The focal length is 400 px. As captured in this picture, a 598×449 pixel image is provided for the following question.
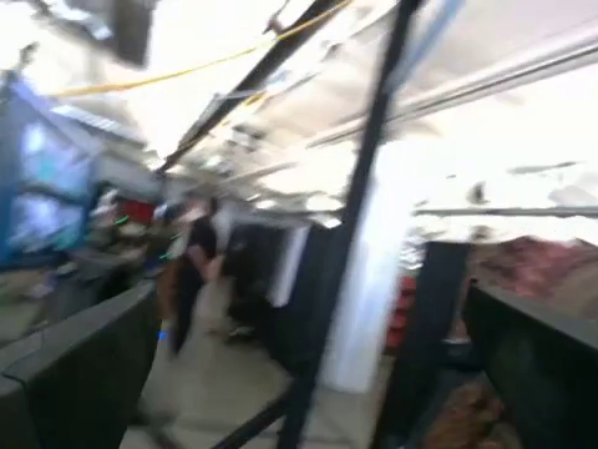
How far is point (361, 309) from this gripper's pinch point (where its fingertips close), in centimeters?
392.6

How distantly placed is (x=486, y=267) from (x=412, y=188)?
167.1 cm

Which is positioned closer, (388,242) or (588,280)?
(588,280)

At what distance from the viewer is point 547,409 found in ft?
0.263

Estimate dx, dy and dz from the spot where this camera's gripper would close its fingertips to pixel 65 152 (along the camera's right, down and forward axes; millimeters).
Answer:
(-650, -218, 969)

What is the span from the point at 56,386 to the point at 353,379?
4245 millimetres

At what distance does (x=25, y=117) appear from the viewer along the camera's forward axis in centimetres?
84.2

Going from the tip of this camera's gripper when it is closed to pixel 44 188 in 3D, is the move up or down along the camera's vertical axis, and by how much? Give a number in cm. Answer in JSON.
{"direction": "up", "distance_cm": 11.0}

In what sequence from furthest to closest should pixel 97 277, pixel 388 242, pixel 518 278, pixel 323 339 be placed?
1. pixel 388 242
2. pixel 518 278
3. pixel 323 339
4. pixel 97 277

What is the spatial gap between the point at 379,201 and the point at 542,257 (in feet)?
6.361

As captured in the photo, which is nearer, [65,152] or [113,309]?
[113,309]

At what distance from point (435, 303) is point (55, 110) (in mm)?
2406

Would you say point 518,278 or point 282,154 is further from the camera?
point 282,154

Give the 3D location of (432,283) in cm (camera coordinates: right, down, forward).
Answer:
(90.1, 40.1, 276.8)

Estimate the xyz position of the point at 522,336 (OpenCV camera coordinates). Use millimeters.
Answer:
(47, 23, 86)

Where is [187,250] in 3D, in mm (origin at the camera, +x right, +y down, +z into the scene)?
(-1023, 234, 3647)

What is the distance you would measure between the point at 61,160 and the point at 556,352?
122.6 centimetres

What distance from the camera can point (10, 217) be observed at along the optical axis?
0.837 meters

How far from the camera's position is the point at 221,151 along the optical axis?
17.341 ft

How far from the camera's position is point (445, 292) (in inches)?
103.24

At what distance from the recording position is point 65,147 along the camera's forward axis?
1.076 metres

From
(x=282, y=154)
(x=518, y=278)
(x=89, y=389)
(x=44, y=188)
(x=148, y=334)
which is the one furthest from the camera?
(x=282, y=154)

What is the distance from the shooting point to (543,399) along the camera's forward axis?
0.266 feet

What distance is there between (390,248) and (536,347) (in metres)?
3.905

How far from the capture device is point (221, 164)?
5.293m

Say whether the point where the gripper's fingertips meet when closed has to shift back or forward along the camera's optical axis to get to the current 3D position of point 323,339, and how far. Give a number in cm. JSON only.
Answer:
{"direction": "forward", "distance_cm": 59.0}

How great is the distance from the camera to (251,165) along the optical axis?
5.296 m
